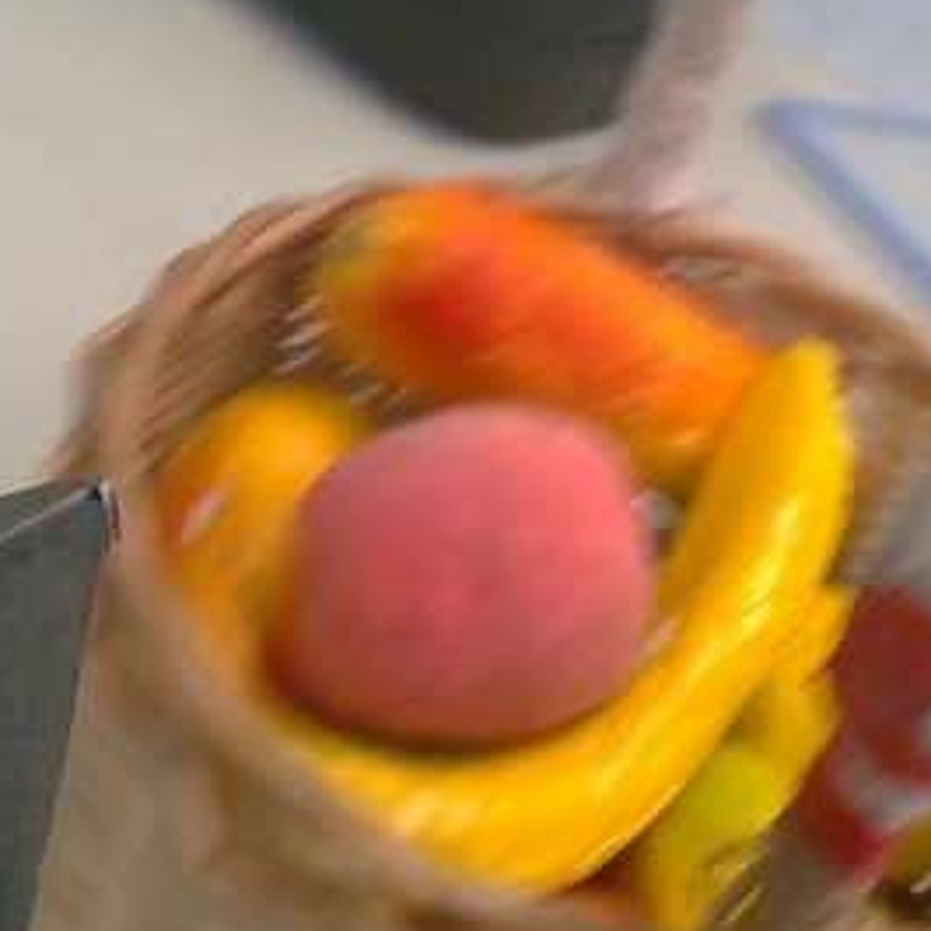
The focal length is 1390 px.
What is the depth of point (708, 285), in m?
0.313
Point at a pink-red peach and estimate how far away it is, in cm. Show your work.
Pixel: (474, 600)
Endpoints: (295, 575), (649, 575)
Size in the image = 649 - 295 = 354 px
Real size: about 5.7 cm
Depth = focal length * real size / size in the image = 1390 * 5.7 / 354 = 22.4 cm
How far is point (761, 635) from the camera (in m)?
0.239
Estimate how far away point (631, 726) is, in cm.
21.9
